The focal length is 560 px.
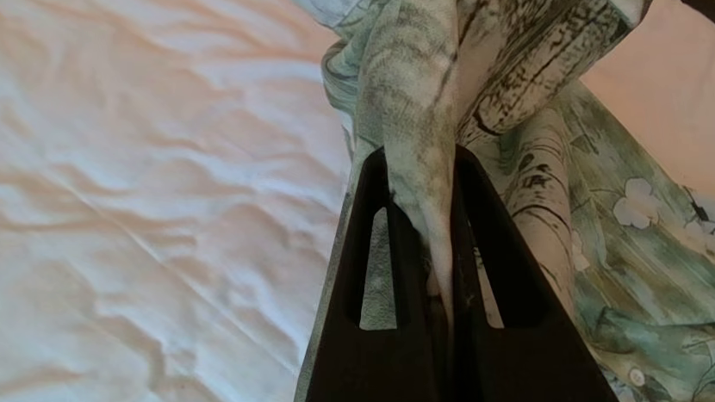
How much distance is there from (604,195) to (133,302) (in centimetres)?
36.6

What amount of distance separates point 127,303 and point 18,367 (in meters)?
0.078

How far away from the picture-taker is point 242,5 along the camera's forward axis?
522mm

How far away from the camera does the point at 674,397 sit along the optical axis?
385 mm

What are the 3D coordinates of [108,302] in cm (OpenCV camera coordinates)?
(-17.9, 7.3, 40.4)

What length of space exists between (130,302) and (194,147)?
13.4 centimetres

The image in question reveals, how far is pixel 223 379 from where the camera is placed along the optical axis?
0.385m

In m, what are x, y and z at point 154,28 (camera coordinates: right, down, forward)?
(-0.185, -0.157, 0.503)

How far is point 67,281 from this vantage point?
1.338 feet

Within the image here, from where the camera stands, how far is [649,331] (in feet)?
1.292

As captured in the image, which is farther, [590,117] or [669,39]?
[669,39]

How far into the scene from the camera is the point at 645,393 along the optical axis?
0.382 m

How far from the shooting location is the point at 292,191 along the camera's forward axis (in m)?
0.453

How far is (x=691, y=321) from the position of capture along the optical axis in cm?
39.7

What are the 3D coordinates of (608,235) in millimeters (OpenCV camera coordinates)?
(194, 26, 425)

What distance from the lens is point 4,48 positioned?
0.482 metres

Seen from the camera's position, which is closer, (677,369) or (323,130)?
(677,369)

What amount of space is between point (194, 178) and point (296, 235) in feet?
0.318

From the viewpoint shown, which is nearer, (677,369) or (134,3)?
(677,369)

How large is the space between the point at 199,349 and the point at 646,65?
0.468m

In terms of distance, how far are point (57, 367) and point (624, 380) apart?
1.283 ft
